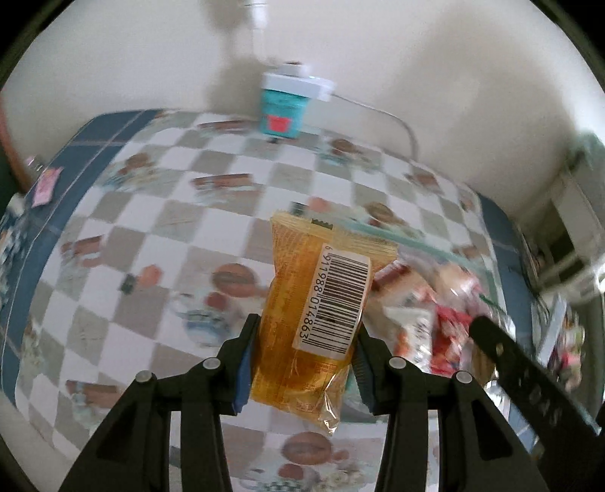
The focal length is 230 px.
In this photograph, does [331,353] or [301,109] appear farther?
[301,109]

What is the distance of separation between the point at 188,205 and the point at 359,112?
37.5 cm

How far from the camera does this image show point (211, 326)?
8.91 inches

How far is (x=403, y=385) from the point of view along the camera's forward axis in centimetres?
6.1

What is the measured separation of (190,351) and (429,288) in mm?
283

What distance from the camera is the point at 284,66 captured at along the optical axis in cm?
28.9

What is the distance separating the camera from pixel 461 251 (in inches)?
14.11

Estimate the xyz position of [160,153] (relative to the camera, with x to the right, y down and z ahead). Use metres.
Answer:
(-0.255, -0.192, 0.329)

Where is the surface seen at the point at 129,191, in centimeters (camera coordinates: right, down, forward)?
(-27.2, -10.8, 28.1)

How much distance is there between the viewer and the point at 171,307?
0.737 ft

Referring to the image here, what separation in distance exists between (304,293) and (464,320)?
0.27m

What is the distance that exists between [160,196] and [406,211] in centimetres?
40.0

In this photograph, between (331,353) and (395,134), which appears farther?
(395,134)

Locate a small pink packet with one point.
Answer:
[47,185]

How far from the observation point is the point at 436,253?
0.31 m

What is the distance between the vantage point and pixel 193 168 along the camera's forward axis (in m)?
0.33

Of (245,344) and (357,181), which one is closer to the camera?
(245,344)

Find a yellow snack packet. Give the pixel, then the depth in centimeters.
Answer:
[314, 299], 9.4 centimeters

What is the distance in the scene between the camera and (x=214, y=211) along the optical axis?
29.4 cm
